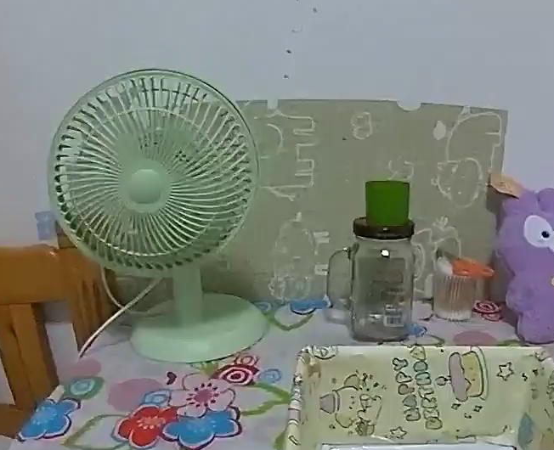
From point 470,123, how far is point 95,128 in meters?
0.477

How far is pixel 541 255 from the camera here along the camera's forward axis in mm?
596

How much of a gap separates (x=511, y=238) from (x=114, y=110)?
19.54 inches

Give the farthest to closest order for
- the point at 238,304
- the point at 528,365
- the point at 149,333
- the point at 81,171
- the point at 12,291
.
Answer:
the point at 12,291, the point at 238,304, the point at 149,333, the point at 81,171, the point at 528,365

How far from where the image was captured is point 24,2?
0.672 metres

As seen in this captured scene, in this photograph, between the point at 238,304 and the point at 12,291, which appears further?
the point at 12,291

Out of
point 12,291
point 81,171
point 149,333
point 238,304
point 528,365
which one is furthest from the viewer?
point 12,291

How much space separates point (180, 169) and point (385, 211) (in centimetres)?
23.4

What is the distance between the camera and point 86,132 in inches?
19.14

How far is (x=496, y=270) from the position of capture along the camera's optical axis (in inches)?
27.87

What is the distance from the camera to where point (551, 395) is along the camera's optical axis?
0.320m

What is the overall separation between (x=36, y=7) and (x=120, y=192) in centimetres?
41.2

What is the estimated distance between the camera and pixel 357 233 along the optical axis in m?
0.590

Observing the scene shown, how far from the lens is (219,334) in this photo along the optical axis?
593 millimetres

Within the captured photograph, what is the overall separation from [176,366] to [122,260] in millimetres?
135

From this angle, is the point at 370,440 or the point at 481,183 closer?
the point at 370,440

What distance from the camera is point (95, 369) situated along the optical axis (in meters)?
0.565

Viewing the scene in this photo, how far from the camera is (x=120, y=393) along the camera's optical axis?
513mm

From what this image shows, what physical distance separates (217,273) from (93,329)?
0.666 ft

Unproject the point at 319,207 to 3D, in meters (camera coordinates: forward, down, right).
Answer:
(0.721, -0.024, 0.058)

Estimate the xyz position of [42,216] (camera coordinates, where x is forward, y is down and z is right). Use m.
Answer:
(0.743, -0.028, -0.356)

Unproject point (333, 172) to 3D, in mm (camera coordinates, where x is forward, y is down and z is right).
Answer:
(708, -72, 75)

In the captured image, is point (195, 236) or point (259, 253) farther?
point (259, 253)
